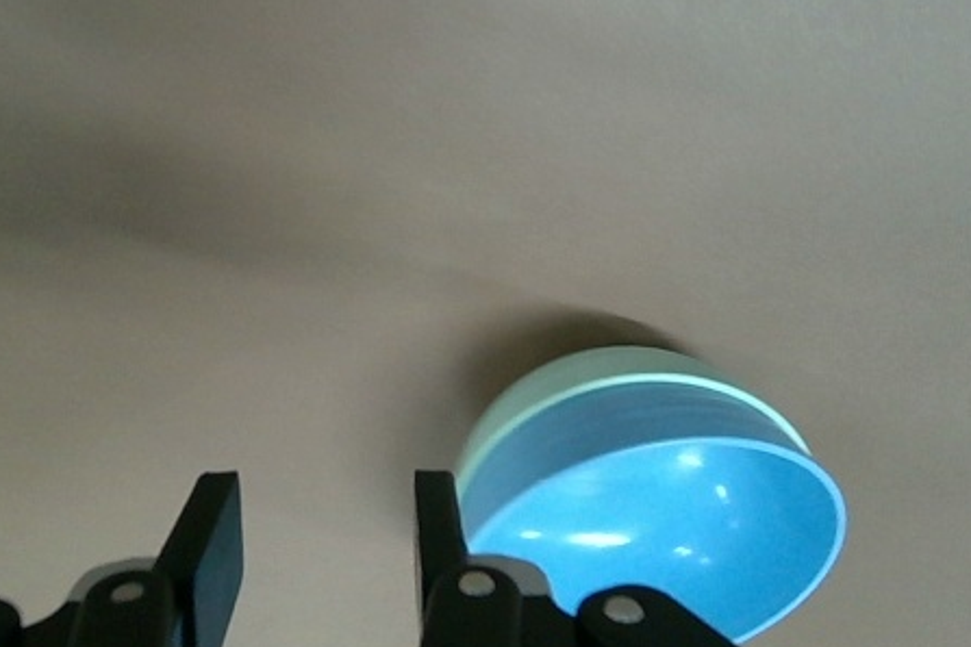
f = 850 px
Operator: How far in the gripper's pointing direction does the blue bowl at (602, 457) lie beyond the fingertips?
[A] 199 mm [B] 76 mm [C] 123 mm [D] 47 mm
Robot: [B] 76 mm
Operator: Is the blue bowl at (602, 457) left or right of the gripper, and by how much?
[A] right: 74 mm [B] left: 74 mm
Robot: [A] right: 74 mm
